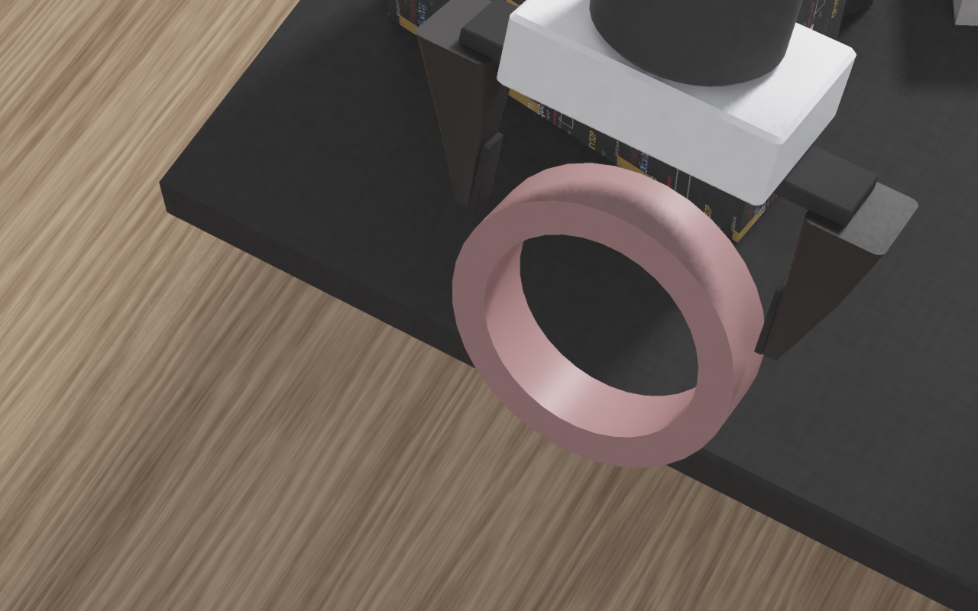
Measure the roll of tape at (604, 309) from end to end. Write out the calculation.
Physical size ≈ 9.8 cm
Edges: (499, 204), (721, 426)
Apparent size = √((721 - 499)² + (426 - 204)²) = 314 px
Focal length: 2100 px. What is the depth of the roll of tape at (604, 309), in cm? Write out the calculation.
Distance from the camera = focal length × physical size / apparent size = 2100 × 9.8 / 314 = 65.5 cm
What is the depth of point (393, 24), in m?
1.003
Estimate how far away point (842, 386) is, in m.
0.905
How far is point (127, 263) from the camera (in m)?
1.773
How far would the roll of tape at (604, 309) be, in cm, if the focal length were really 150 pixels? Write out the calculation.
Distance from the camera = focal length × physical size / apparent size = 150 × 9.8 / 314 = 4.7 cm
